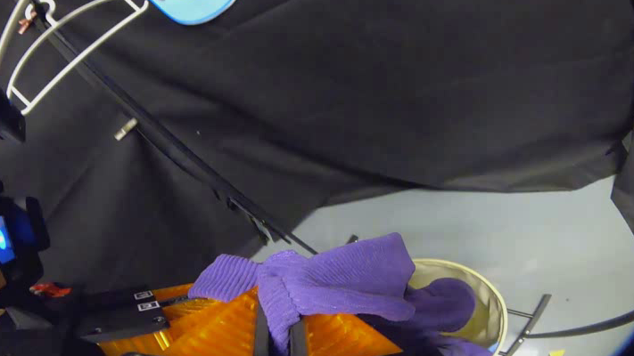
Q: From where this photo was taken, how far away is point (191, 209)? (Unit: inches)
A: 46.2 in
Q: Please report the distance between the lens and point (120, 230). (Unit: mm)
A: 979 mm
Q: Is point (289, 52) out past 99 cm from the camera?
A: No
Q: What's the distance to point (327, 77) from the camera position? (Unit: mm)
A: 697 mm
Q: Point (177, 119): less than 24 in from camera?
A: No
